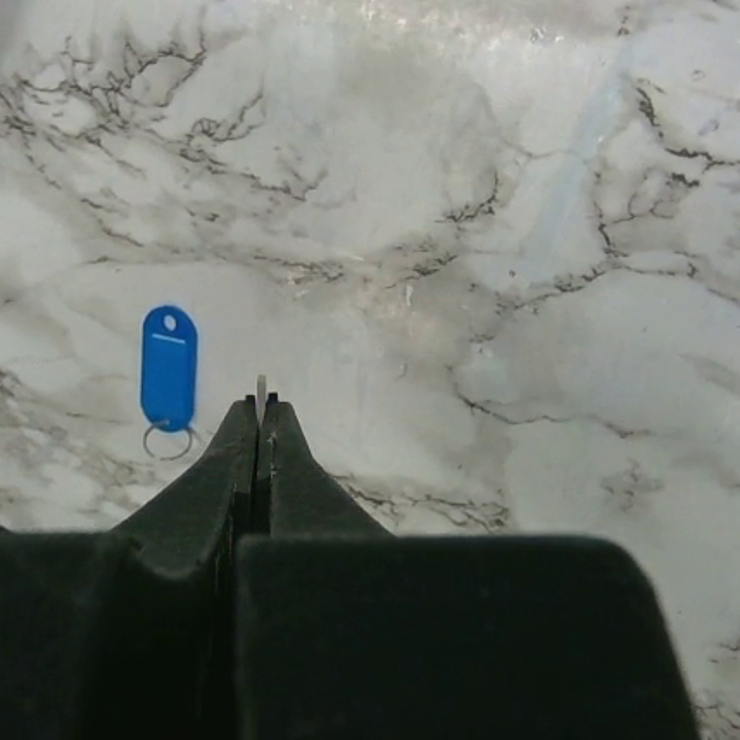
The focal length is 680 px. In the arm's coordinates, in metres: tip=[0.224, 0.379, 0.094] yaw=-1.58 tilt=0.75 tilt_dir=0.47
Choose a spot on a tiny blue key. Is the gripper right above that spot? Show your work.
Tiny blue key: at (168, 399)
Spot straight below the gripper: (371, 340)
Error right in the picture ≈ -0.079 m
Error up in the picture ≈ -0.029 m
Picture right, in the arm's axes = (cos(yaw), sin(yaw)) = (cos(-1.58), sin(-1.58)) = (-0.009, -1.000)
Picture up, in the arm's axes = (-sin(yaw), cos(yaw)) = (1.000, -0.009)
Move = error right × picture right + error up × picture up = -0.079 × (-0.009, -1.000) + (-0.029) × (1.000, -0.009) = (-0.028, 0.079) m
New position = tip + move = (0.224, 0.379) + (-0.028, 0.079) = (0.196, 0.458) m
Length of the move = √((-0.028)² + 0.079²) = 0.084 m
Lined up (within 0.02 m)? 0.084 ≥ 0.02, so no
